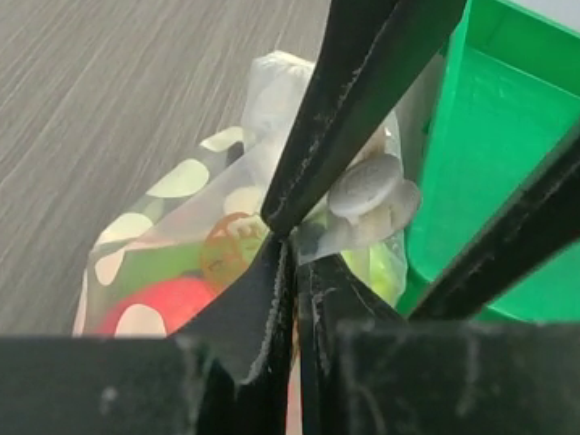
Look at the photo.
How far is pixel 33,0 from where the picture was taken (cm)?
I'd estimate 49.7 cm.
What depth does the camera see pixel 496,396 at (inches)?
Around 1.3 in.
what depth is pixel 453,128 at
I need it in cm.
Estimated at 54.8 cm.
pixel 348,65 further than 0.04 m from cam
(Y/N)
Y
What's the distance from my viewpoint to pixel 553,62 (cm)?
Pixel 553,62 sits about 62.2 cm away.
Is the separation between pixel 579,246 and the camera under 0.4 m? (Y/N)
N
